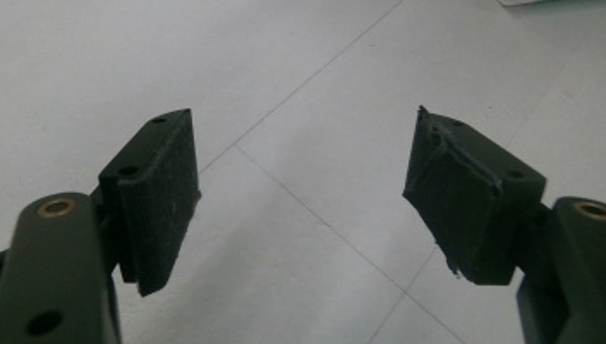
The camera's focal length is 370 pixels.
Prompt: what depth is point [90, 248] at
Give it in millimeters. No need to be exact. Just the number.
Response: 64

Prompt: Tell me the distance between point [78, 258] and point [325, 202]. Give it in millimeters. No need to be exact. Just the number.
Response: 107

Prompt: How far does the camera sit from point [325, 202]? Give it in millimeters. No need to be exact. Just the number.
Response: 157

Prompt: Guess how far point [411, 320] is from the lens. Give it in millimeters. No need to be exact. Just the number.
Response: 141

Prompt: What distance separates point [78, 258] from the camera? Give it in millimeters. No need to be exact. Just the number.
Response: 62

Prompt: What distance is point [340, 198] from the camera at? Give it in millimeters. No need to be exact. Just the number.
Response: 159

